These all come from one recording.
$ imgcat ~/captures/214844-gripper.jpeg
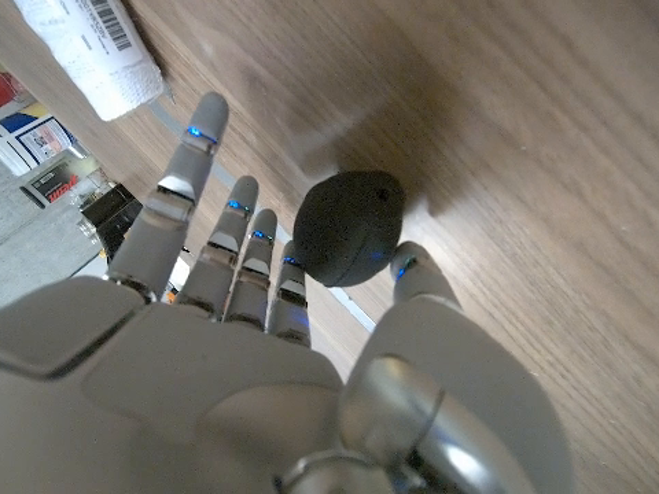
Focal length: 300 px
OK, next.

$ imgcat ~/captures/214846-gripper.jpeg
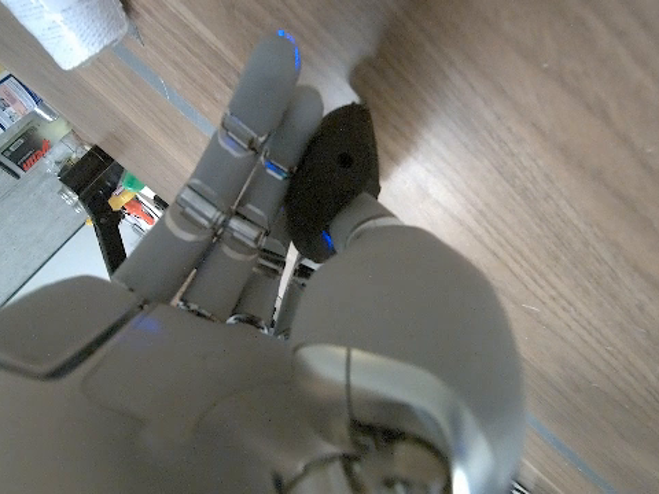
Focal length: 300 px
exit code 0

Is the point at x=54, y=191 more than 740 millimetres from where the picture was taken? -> Yes
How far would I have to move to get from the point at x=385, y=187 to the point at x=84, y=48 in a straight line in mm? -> Approx. 179 millimetres
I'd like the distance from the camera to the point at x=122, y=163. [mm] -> Approx. 410 millimetres
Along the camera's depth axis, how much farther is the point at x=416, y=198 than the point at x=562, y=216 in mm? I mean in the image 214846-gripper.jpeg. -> Approx. 34 millimetres
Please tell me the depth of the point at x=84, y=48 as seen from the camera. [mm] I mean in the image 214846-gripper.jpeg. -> Approx. 156 millimetres
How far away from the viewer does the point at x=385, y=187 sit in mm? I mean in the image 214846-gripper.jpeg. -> Approx. 177 millimetres
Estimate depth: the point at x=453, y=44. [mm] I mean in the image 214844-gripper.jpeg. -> Approx. 105 millimetres
